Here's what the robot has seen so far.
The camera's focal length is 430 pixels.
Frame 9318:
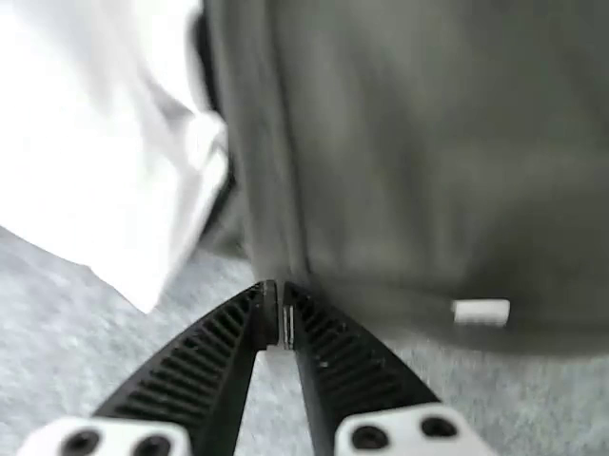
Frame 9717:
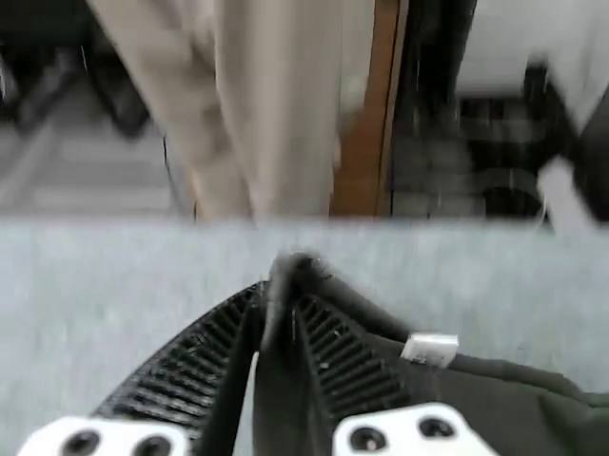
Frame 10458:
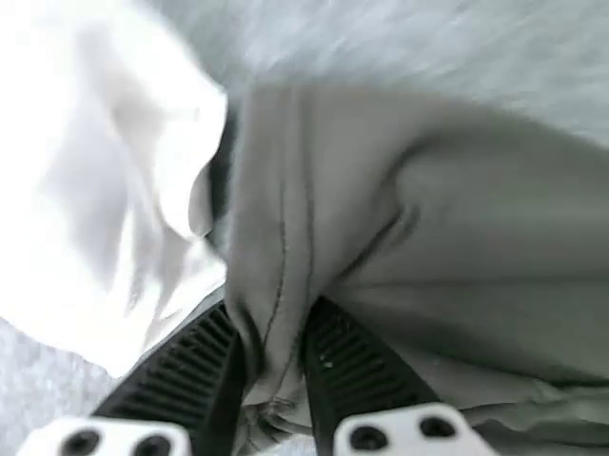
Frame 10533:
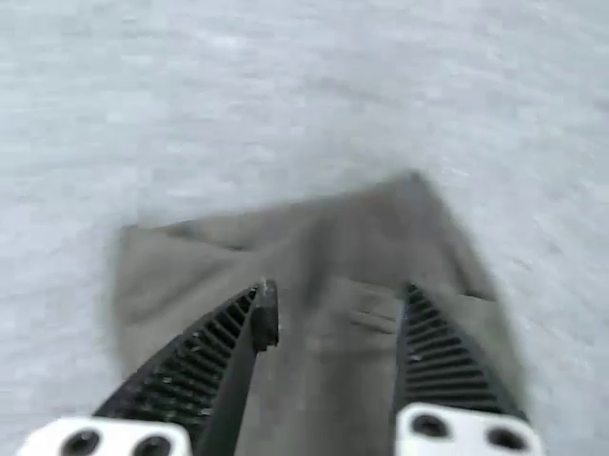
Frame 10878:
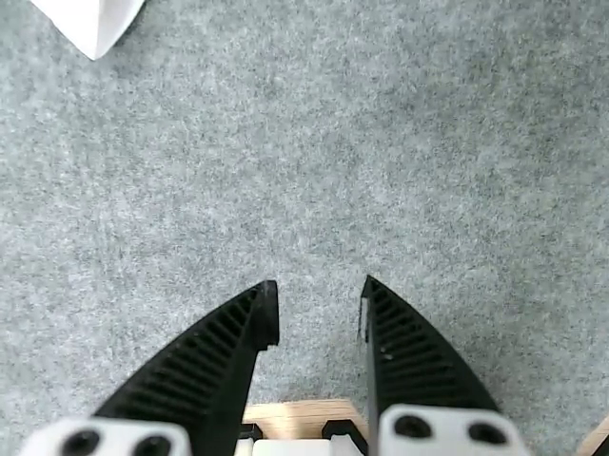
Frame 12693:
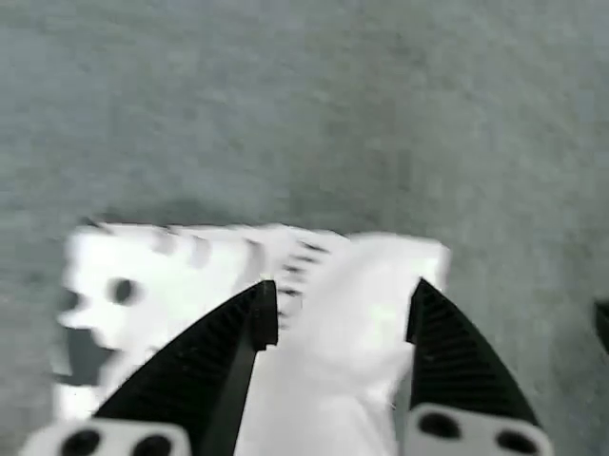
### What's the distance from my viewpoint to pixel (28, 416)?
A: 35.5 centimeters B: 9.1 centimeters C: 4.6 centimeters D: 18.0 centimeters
D

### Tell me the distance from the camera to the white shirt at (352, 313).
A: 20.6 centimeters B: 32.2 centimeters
A

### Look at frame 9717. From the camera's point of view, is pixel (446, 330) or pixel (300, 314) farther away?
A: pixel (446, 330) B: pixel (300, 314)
A

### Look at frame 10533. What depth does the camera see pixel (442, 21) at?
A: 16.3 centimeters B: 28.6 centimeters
B

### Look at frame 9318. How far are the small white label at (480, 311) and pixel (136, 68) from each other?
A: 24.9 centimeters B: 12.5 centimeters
B

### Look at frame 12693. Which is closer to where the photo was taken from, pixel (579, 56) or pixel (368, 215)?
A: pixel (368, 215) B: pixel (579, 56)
A

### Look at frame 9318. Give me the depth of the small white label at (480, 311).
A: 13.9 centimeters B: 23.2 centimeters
A

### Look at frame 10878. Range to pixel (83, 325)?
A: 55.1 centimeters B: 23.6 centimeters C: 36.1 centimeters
B

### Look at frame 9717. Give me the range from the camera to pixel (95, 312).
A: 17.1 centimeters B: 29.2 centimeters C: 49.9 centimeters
B

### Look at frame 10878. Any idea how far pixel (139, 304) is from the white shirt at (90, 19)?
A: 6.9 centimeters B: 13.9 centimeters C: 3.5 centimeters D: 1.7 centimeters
B

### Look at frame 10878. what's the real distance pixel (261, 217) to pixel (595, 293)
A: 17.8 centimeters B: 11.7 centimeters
A

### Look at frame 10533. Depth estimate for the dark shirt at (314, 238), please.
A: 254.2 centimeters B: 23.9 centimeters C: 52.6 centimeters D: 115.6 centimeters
B

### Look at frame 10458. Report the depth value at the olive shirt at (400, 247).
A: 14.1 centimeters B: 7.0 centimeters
A

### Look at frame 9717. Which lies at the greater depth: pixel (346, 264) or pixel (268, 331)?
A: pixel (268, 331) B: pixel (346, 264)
B

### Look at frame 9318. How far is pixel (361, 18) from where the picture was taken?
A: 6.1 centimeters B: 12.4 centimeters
B

